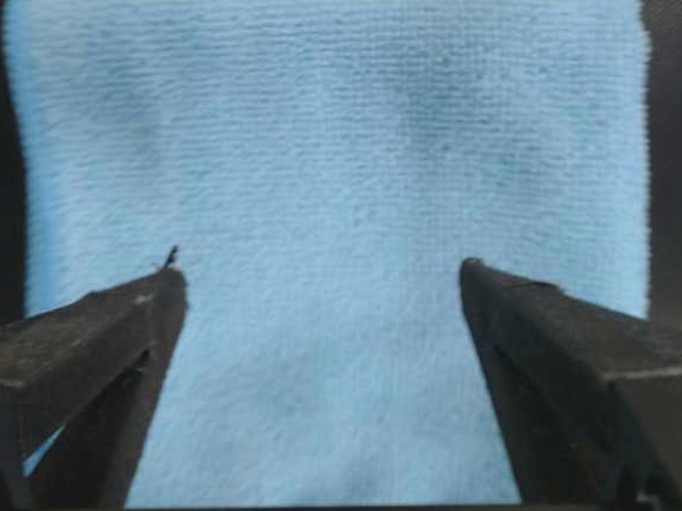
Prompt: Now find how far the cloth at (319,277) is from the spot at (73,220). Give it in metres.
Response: 0.058

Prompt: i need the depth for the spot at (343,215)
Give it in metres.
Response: 0.172

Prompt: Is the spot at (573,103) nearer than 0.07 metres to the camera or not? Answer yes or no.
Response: No.

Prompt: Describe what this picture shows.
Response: A light blue cloth lies on a dark surface, with two dark gripper fingers reaching in from the lower left and lower right.

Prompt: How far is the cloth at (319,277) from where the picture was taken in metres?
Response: 0.175

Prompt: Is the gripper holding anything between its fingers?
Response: No, nothing is gripped between its fingers.

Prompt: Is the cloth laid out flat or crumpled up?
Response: Laid out flat.

